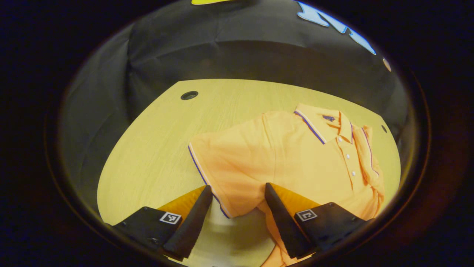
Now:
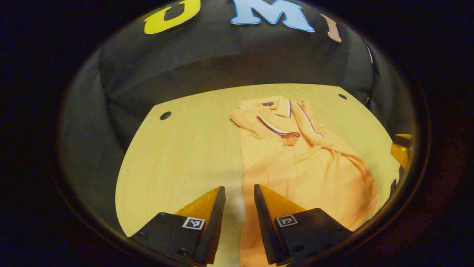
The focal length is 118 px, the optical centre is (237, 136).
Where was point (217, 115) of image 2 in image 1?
[266, 113]
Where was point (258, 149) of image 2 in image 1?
[323, 184]
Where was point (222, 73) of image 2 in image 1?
[276, 63]
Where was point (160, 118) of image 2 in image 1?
[182, 96]
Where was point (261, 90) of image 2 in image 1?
[316, 97]
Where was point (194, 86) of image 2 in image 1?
[236, 70]
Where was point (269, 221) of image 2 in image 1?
on the gripper
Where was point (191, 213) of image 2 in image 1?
on the gripper
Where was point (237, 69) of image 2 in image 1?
[295, 63]
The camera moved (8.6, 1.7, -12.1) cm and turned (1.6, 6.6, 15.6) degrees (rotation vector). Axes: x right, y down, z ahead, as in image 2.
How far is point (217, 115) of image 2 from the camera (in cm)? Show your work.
Same point in image 1: (266, 113)
Lens distortion: small
Corrected for the turn = (266, 113) rotated by (-1.6, -6.6, -15.6) degrees = (245, 112)
Parallax in x = 245 - 217 = 28 px
Pixels from centre = 245 - 237 = 8 px
Depth = (focal length · move right - pixels from centre · move ahead) / parallax = (118 · 8.6 - 8 · (-12.1)) / 28 = (1014.8 - (-96.8)) / 28 = 1111.6 / 28 = 39.7 cm
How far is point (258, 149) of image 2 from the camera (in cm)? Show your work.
Same point in image 1: (323, 184)
Lens distortion: too large to triangulate
Depth ≈ 26.5 cm
